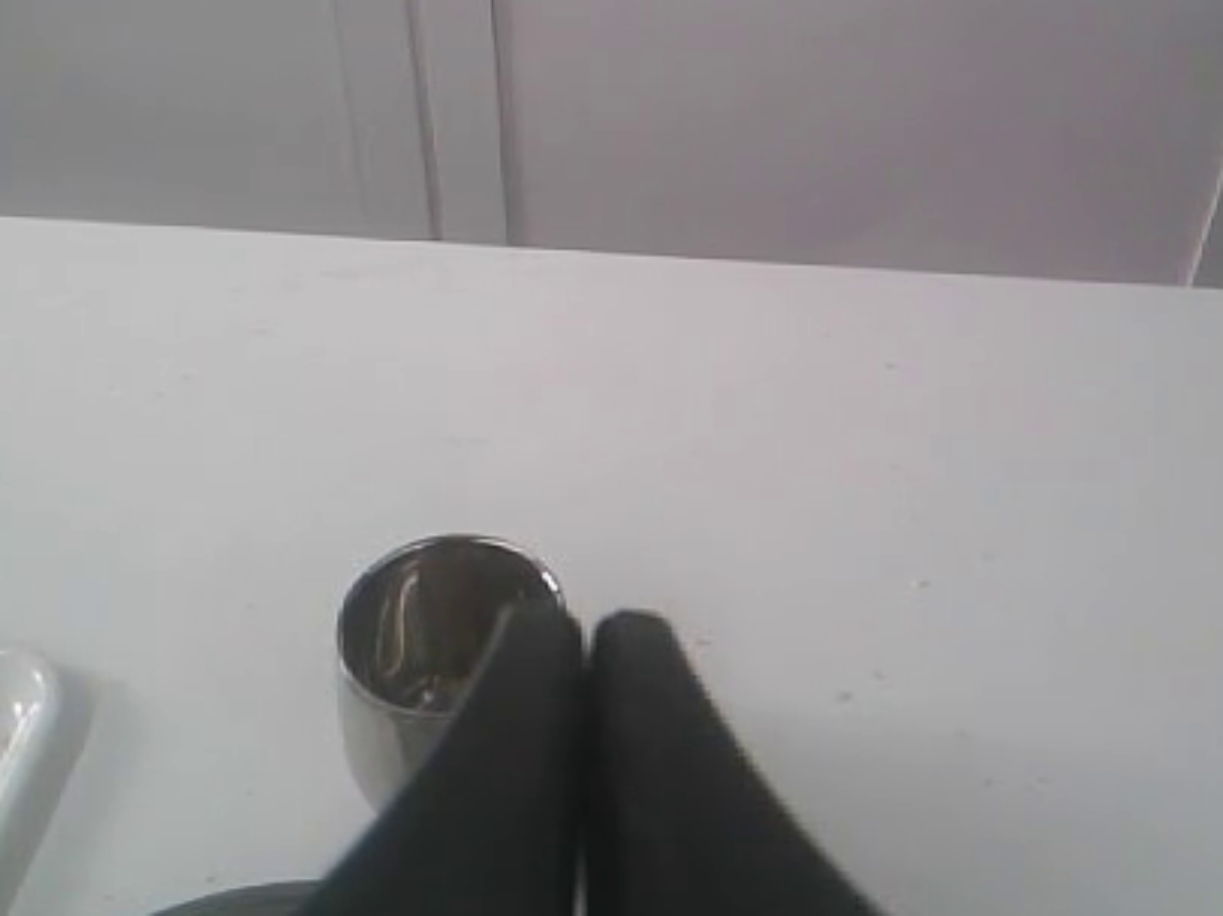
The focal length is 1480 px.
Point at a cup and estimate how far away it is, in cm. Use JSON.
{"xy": [405, 655], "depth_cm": 48.0}
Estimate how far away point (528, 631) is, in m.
0.111
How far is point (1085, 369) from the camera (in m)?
0.647
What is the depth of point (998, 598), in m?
0.549
